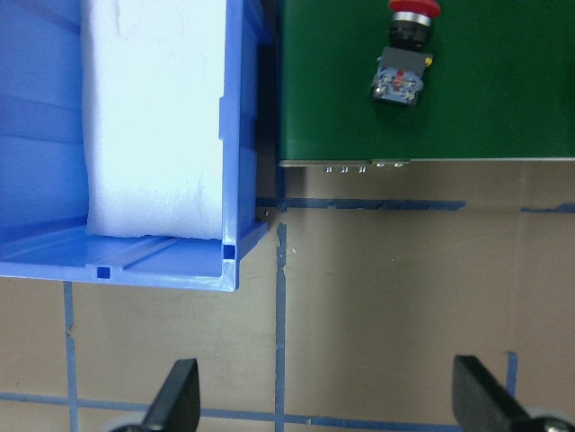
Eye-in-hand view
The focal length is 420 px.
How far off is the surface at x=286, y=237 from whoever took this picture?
0.432 metres.
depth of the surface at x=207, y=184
0.402 metres.
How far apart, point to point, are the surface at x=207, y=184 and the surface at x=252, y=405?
0.247 metres.
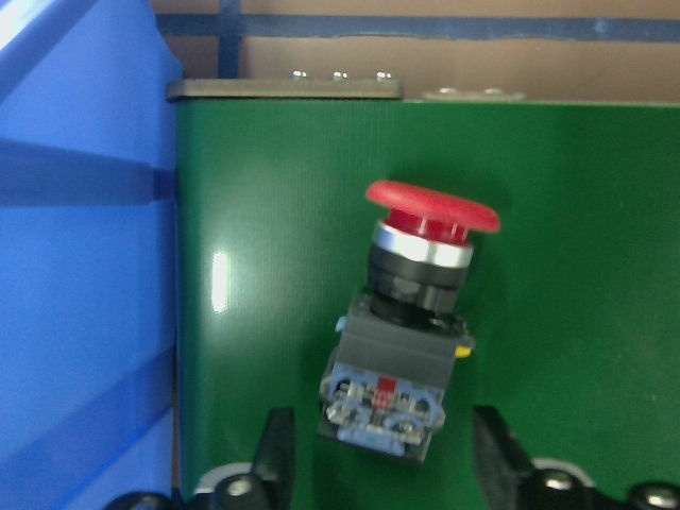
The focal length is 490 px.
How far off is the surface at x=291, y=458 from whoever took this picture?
0.143 metres.
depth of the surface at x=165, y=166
0.192 metres.
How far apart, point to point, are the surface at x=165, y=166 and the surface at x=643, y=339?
0.180 metres.
